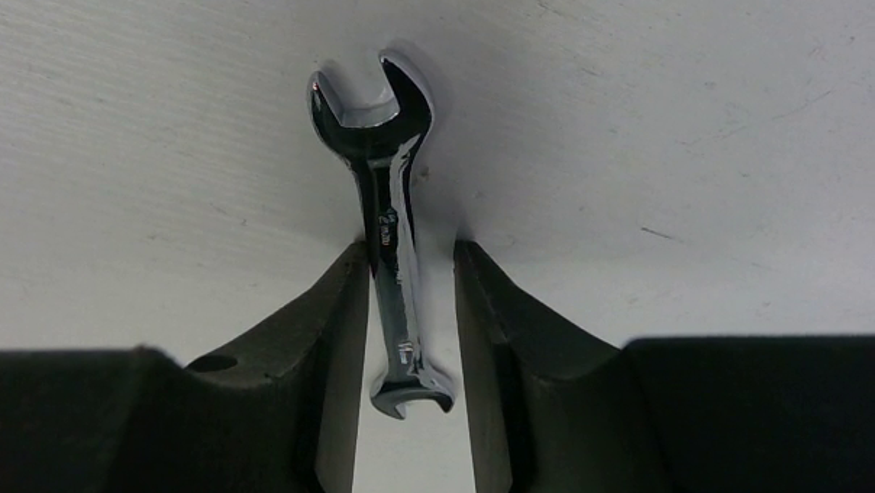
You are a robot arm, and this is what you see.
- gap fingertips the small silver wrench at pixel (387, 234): 0.017 meters
